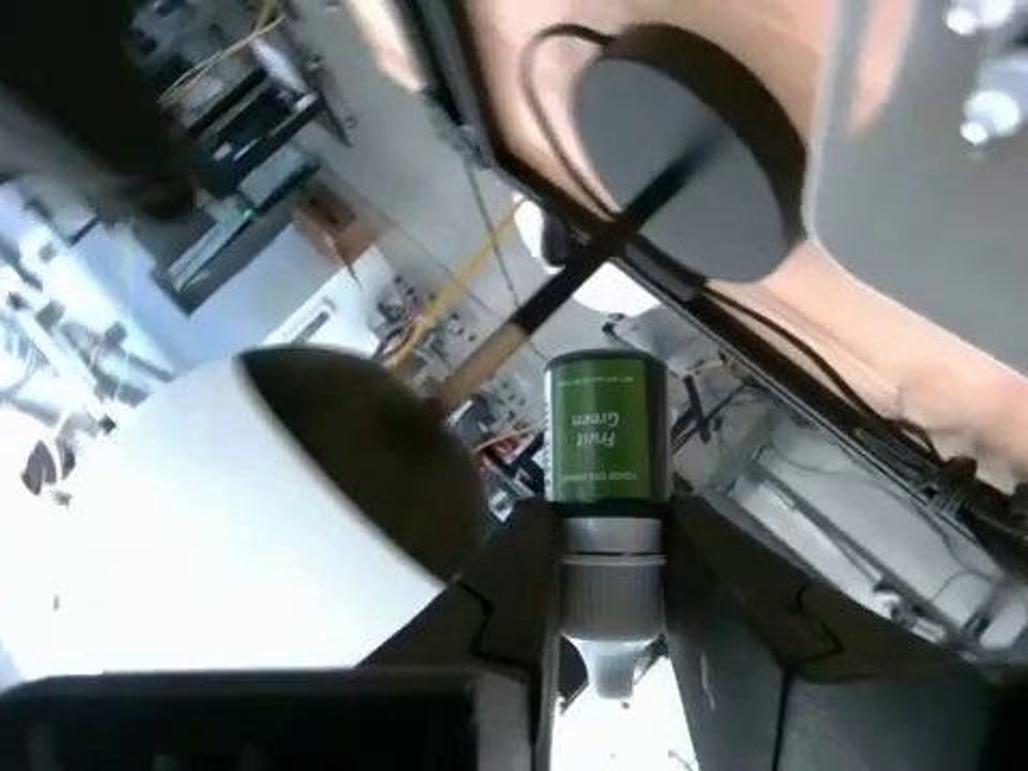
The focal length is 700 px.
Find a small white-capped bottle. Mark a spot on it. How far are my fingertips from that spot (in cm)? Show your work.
Where the fingertips would meet: at (600, 513), depth ≈ 11.0 cm
Small white-capped bottle: at (1009, 99), depth ≈ 17.9 cm
Ahead = object depth − fingertip depth = 17.9 − 11.0 = 6.9 cm
Right of the fingertips ≈ 11.4 cm
Down from the fingertips ≈ -9.6 cm
Distance = √(ahead² + right² + down²) = √(6.9² + 11.4² + (-9.6)²) = 16.4 cm
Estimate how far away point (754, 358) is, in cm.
49.4
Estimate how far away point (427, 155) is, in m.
3.488
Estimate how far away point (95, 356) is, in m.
4.720
